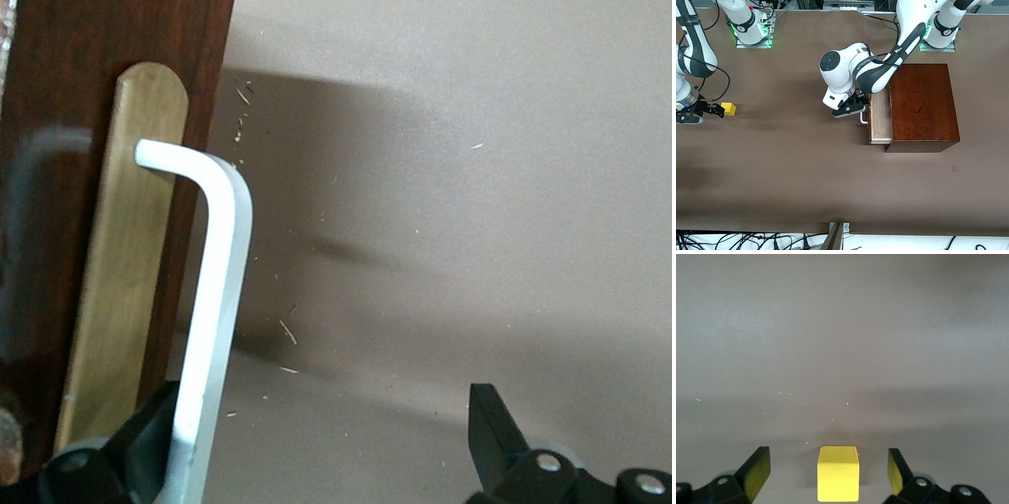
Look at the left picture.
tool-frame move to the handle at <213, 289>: Left: 1.1 in; up: 1.9 in; back: 1.5 in.
